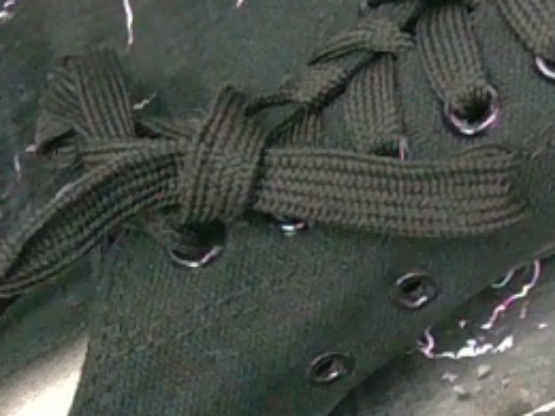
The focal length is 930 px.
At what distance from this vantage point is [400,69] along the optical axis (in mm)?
154

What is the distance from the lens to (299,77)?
0.16 meters

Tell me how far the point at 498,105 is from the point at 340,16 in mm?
44

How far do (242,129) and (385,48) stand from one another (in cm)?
2.7

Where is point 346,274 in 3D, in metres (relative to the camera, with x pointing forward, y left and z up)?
(0.148, -0.011, -0.010)

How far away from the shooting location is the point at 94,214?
155 mm

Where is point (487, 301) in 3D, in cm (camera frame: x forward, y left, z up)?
(18.6, -4.3, -1.9)

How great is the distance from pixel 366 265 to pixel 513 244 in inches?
0.97

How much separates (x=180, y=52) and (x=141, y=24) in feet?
0.05

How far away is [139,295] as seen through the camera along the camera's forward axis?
0.506ft

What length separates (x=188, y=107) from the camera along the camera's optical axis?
0.622ft

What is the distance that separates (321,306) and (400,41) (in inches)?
1.77

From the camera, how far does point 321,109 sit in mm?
157

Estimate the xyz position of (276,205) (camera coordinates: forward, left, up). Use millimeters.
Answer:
(147, 0, 0)

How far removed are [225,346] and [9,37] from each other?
14.2 centimetres

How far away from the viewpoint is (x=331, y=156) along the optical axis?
0.15m

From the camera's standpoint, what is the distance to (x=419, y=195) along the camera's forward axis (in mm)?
144

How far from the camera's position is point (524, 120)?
0.466ft
